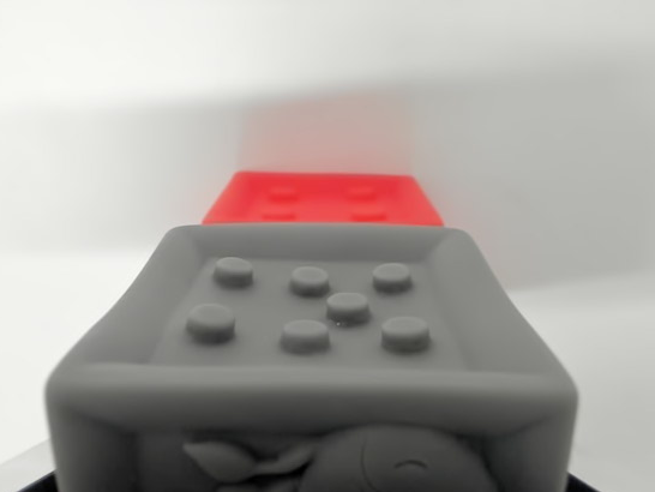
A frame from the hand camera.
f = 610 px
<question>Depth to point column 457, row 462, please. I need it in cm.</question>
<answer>6.8 centimeters</answer>
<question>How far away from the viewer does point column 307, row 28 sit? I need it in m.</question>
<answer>0.169 meters</answer>
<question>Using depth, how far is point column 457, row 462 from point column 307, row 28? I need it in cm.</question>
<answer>13.3 centimeters</answer>
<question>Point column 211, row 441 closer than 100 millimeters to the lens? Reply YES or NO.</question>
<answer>YES</answer>
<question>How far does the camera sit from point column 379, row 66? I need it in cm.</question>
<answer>17.2 centimeters</answer>
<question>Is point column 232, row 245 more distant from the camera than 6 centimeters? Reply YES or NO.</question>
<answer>YES</answer>
